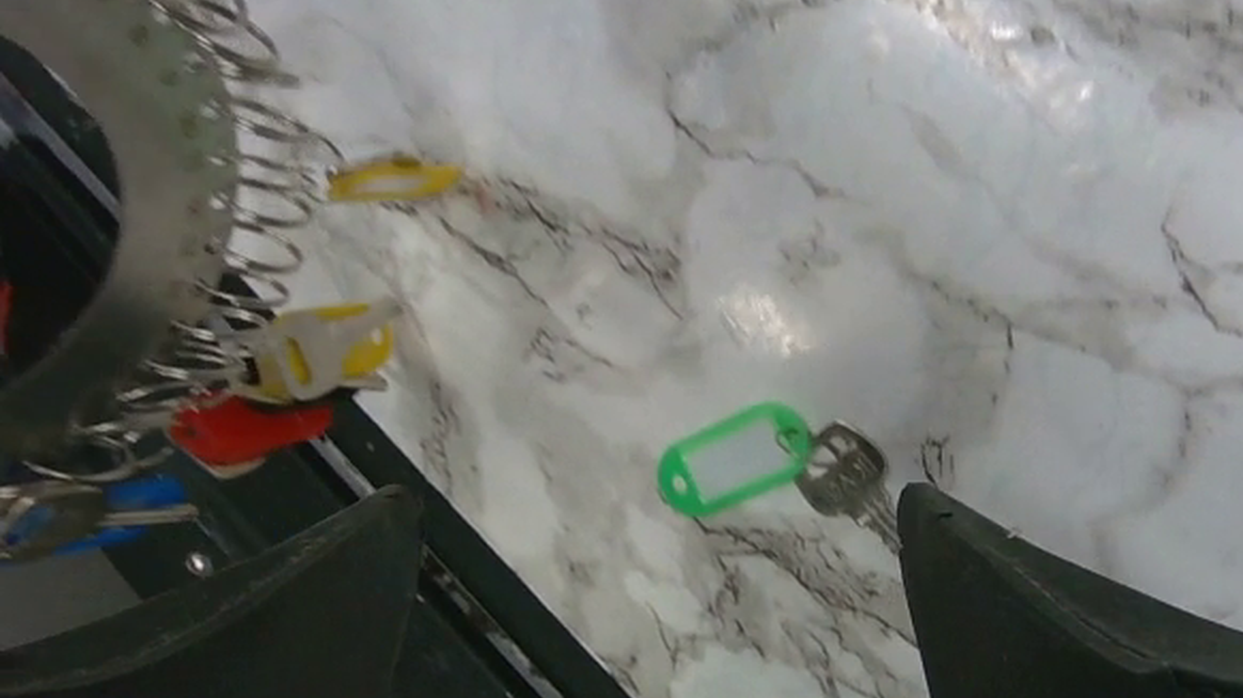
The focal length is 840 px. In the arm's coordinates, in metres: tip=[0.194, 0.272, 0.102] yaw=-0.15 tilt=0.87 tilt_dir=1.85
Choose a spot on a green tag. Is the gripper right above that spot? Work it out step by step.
Green tag: pixel (784, 425)
Spot straight below the gripper: (805, 436)
Gap right in the image ≈ -0.005 m
Gap up in the image ≈ 0.002 m
Image right, in the arm's axes = (cos(yaw), sin(yaw)) = (cos(-0.15), sin(-0.15)) = (0.989, -0.149)
Image up, in the arm's axes = (-sin(yaw), cos(yaw)) = (0.149, 0.989)
Move = gap right · image right + gap up · image up = -0.005 · (0.989, -0.149) + 0.002 · (0.149, 0.989) = (-0.005, 0.003) m
Goal = tip + move = (0.194, 0.272) + (-0.005, 0.003) = (0.189, 0.275) m
Distance to move = √((-0.005)² + 0.003²) = 0.006 m
Lined up (within 0.02 m)? 0.006 < 0.02, so yes
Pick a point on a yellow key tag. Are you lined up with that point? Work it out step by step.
Yellow key tag: pixel (400, 176)
Spot straight below the gripper: (805, 436)
Gap right in the image ≈ -0.131 m
Gap up in the image ≈ 0.077 m
Image right, in the arm's axes = (cos(yaw), sin(yaw)) = (cos(-0.15), sin(-0.15)) = (0.989, -0.149)
Image up, in the arm's axes = (-sin(yaw), cos(yaw)) = (0.149, 0.989)
Move = gap right · image right + gap up · image up = -0.131 · (0.989, -0.149) + 0.077 · (0.149, 0.989) = (-0.118, 0.096) m
Goal = tip + move = (0.194, 0.272) + (-0.118, 0.096) = (0.076, 0.368) m
Distance to move = √((-0.118)² + 0.096²) = 0.152 m
Lined up (within 0.02 m)? 0.152 ≥ 0.02, so no
